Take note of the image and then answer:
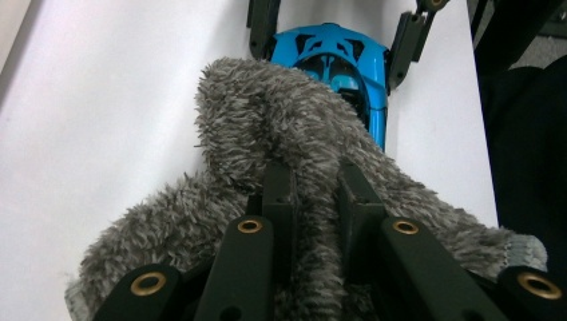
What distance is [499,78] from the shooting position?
313mm

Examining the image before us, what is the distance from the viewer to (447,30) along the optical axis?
191 millimetres

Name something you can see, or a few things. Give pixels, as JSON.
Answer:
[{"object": "grey fluffy cloth", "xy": [294, 139]}]

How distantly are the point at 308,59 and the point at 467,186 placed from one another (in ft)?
0.35

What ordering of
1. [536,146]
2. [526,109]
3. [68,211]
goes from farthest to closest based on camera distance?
[526,109] > [536,146] > [68,211]

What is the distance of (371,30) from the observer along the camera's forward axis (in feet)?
0.63

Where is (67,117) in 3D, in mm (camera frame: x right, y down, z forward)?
(-127, -26, 169)

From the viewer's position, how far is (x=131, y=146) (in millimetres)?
162

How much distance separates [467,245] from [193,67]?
0.17m

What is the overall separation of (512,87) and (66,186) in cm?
38.5

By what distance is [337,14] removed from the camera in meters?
0.20

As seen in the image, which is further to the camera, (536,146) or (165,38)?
(536,146)

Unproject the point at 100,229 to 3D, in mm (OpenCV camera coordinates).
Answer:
(-92, 34, 144)

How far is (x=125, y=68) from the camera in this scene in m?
0.18

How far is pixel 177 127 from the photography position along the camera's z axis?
6.55 inches

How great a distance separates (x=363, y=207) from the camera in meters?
0.07

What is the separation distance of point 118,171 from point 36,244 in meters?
0.05

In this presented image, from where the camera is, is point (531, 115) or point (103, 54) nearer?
point (103, 54)
